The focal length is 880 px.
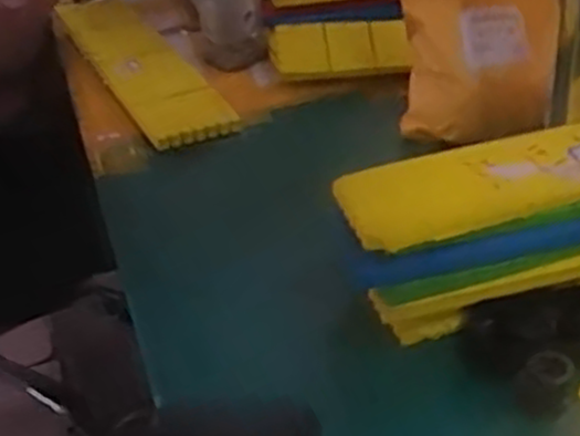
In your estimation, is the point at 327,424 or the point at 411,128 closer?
the point at 327,424

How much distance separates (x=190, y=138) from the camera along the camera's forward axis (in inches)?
31.11

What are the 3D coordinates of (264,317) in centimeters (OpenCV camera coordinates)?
(-1.7, 6.8, 60.0)

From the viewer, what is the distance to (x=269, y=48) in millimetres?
898

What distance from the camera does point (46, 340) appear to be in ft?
5.258

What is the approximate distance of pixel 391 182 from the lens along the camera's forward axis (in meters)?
0.574

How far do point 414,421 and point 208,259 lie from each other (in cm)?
20.0

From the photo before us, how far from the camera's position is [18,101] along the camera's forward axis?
1038mm

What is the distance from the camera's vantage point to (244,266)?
631mm

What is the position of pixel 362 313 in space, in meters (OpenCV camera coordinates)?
(0.048, 0.063, 0.571)

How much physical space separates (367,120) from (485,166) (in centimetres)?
25.2

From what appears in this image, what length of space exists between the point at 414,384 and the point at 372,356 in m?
0.033

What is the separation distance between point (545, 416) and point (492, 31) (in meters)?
0.342

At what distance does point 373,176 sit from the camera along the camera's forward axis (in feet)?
1.901

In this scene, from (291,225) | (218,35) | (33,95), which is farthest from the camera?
(33,95)

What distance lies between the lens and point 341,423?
0.574 metres

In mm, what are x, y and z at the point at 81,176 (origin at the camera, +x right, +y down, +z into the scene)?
(-255, -50, 1103)

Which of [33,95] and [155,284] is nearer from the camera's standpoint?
[155,284]

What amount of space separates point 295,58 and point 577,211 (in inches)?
16.12

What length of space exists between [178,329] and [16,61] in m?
0.513

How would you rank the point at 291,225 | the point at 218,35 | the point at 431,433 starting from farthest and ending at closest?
1. the point at 218,35
2. the point at 291,225
3. the point at 431,433

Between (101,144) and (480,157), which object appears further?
(101,144)

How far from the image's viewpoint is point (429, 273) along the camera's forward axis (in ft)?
1.812
